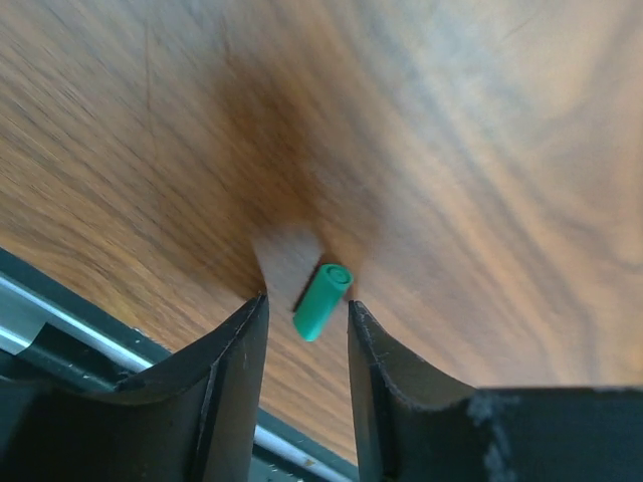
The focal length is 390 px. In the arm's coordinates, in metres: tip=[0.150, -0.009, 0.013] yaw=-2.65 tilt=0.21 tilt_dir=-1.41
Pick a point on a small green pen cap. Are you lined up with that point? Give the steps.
Small green pen cap: pixel (324, 301)
Going straight down, the gripper lands at: (306, 308)
Error right in the picture ≈ 0.006 m
Error up in the picture ≈ 0.008 m
Picture right, in the arm's axes = (cos(yaw), sin(yaw)) = (cos(-2.65), sin(-2.65)) = (-0.882, -0.472)
Picture up, in the arm's axes = (-sin(yaw), cos(yaw)) = (0.472, -0.882)
Move = error right × picture right + error up × picture up = 0.006 × (-0.882, -0.472) + 0.008 × (0.472, -0.882) = (-0.002, -0.010) m
Goal = tip + move = (0.150, -0.009) + (-0.002, -0.010) = (0.148, -0.019) m
Length of the move = √((-0.002)² + (-0.010)²) = 0.010 m
Lined up (within 0.02 m)? 0.010 < 0.02, so yes
